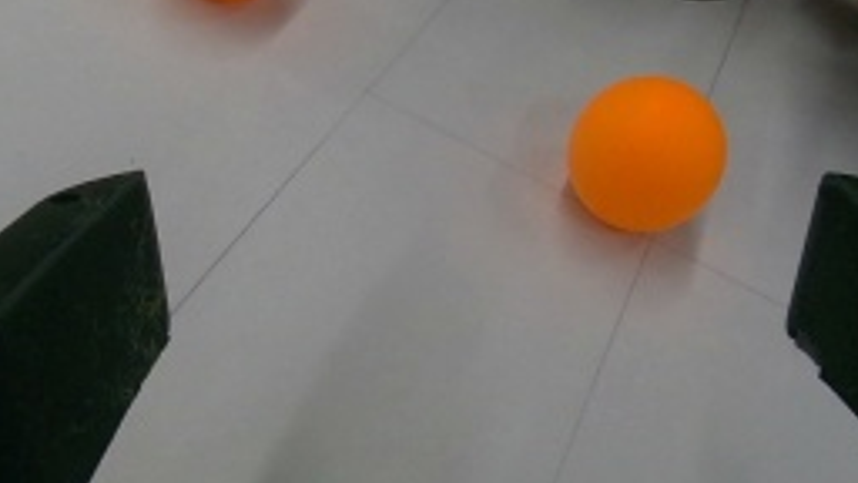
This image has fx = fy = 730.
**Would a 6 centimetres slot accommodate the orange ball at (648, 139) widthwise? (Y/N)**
Y

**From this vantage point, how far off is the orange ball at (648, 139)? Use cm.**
17.5

